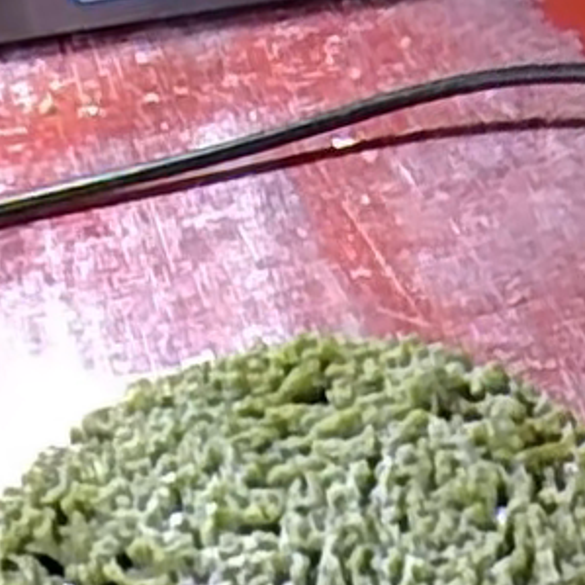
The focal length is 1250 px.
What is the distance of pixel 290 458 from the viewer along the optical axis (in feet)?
0.59

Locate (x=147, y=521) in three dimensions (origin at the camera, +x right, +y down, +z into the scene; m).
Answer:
(-0.020, 0.031, 0.174)

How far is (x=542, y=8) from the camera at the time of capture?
353 millimetres

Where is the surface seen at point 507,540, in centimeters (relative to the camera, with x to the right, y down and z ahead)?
(2.8, 3.2, 16.2)

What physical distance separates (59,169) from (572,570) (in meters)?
0.21

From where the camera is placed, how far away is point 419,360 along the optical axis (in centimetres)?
19.0

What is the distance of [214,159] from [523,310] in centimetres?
9.6

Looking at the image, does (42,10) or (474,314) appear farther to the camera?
(42,10)

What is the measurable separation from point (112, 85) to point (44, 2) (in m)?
0.04

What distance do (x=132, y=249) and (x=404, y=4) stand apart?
0.396ft

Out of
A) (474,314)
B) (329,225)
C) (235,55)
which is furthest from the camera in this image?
(235,55)

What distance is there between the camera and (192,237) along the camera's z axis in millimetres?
298

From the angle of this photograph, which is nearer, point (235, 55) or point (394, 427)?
point (394, 427)

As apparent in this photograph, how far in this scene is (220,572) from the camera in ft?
0.54

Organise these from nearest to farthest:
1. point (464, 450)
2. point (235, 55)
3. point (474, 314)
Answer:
1. point (464, 450)
2. point (474, 314)
3. point (235, 55)

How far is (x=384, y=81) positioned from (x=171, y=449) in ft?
0.59

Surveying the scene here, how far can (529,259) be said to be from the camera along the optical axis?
272mm

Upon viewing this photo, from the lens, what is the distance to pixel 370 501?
17.1 cm

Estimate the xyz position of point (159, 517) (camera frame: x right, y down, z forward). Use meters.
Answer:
(-0.018, 0.031, 0.174)

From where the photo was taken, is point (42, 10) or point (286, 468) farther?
point (42, 10)

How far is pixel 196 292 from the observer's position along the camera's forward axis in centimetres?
28.3

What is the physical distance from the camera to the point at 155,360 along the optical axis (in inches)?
10.62

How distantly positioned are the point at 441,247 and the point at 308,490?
0.383ft
